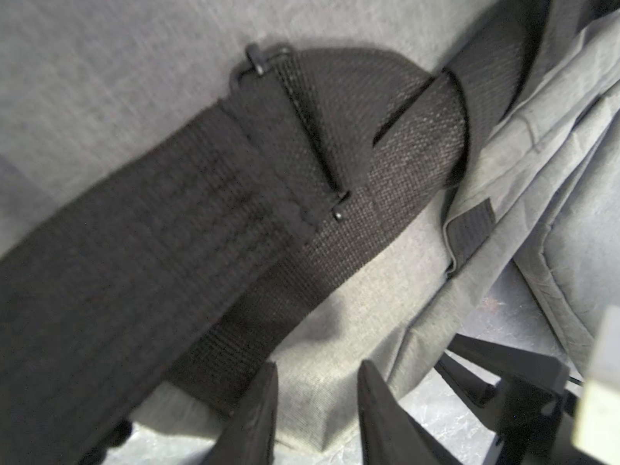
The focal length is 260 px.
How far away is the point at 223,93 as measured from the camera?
6.3 cm

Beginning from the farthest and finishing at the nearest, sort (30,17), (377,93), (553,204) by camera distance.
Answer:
(553,204)
(377,93)
(30,17)

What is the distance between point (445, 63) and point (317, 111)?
5.7 cm

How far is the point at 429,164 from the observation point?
0.305 ft

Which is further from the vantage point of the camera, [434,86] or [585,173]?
[585,173]

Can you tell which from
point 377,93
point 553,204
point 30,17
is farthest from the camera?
point 553,204

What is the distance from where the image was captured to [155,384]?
0.069m

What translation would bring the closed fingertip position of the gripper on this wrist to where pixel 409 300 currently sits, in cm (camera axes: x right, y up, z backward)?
(5.0, 1.8, -3.4)

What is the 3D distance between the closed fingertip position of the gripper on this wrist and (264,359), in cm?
1.7

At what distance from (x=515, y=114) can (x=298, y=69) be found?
10.8cm

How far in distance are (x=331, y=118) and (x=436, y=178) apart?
5.1 cm

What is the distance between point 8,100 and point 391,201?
0.099 metres

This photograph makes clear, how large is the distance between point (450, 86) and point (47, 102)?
0.110 metres

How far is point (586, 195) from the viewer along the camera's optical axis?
0.210 meters

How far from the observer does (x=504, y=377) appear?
0.125 metres

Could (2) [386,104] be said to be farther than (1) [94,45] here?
Yes

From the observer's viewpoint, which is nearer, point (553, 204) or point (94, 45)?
point (94, 45)

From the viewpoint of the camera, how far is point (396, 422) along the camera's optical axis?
0.219 ft

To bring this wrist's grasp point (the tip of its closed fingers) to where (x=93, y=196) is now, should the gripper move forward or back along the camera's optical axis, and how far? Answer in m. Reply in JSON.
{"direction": "back", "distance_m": 0.037}

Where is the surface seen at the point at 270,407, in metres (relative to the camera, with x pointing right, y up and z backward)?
(-0.012, -0.051, -0.081)

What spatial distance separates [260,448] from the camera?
0.072 metres

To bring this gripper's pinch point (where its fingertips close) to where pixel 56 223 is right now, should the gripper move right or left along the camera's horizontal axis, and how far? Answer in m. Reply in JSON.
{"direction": "left", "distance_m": 0.056}

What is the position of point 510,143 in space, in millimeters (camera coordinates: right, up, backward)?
(88, 36, -114)

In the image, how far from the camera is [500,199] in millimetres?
135

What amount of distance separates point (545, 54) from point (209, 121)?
135 mm

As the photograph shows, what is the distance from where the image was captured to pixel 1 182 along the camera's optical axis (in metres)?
0.052

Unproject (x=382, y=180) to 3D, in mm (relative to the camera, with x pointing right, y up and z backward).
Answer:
(24, 16, -88)
